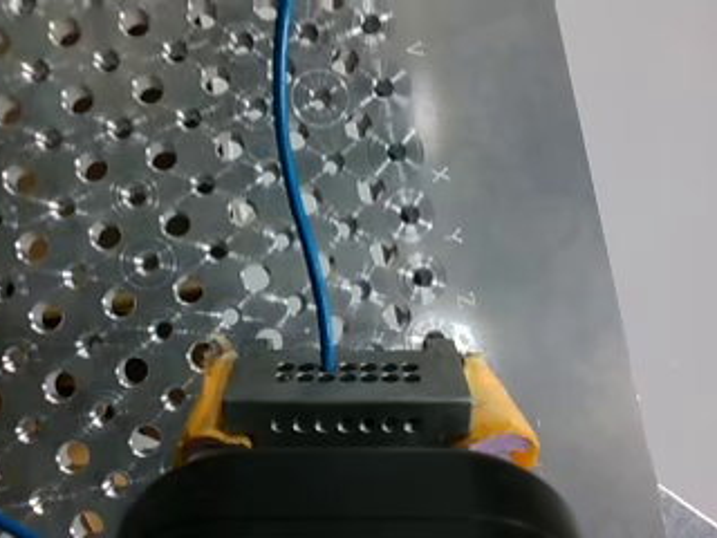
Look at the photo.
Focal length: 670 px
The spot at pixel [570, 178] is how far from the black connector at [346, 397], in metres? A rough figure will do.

0.15 m

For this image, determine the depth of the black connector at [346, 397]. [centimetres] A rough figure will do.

10 cm

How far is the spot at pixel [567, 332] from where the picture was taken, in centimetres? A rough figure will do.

22 cm

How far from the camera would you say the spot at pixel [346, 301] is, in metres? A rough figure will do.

0.20 m

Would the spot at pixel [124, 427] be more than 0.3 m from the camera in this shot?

no

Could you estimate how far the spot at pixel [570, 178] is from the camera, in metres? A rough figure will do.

0.22 m

